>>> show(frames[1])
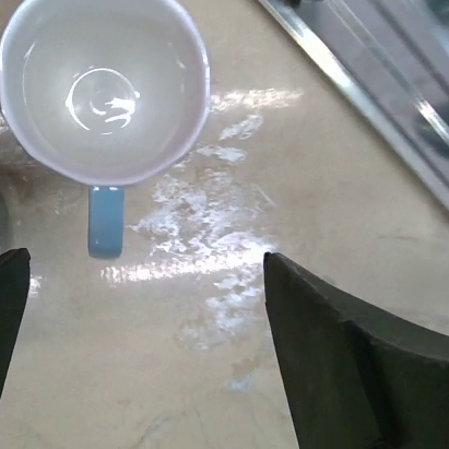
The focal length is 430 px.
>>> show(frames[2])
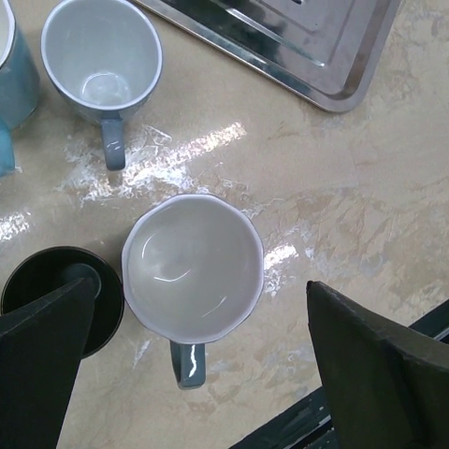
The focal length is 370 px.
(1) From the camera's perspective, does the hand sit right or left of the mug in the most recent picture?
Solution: right
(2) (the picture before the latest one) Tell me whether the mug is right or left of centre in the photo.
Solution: left
